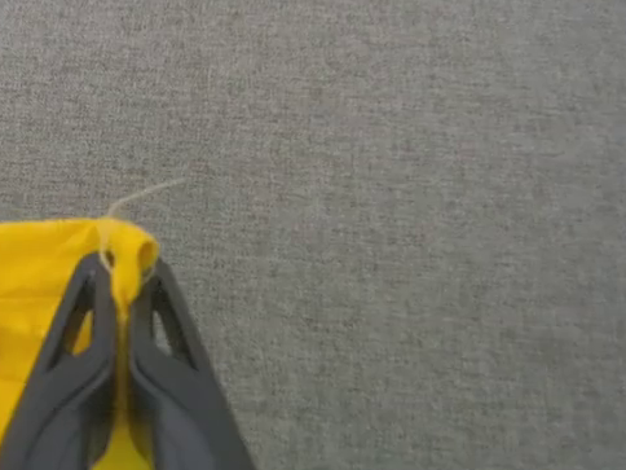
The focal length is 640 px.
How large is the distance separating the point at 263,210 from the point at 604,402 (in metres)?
0.10

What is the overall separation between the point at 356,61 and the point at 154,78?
65 millimetres

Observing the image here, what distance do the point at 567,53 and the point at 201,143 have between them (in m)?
0.12

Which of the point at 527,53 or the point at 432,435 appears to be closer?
the point at 432,435

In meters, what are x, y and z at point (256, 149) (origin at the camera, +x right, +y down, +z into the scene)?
(-0.017, -0.026, 0.194)

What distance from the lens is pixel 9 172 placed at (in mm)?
174

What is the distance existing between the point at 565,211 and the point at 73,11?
0.16 meters

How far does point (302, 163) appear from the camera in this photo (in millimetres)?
196

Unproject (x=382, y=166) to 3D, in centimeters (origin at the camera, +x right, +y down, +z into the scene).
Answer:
(1.9, -2.1, 20.2)

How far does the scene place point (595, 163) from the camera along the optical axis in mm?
219

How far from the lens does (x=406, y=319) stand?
0.19m

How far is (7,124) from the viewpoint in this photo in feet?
0.59

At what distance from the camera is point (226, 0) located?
215 millimetres

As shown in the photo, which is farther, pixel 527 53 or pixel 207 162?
pixel 527 53

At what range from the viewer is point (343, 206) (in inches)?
7.63

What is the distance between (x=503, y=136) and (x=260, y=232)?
0.08 meters

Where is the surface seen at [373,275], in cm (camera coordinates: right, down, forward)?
(1.5, 1.1, 18.8)

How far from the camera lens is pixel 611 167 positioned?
0.22m

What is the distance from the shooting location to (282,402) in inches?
6.73

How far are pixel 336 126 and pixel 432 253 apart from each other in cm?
4.6
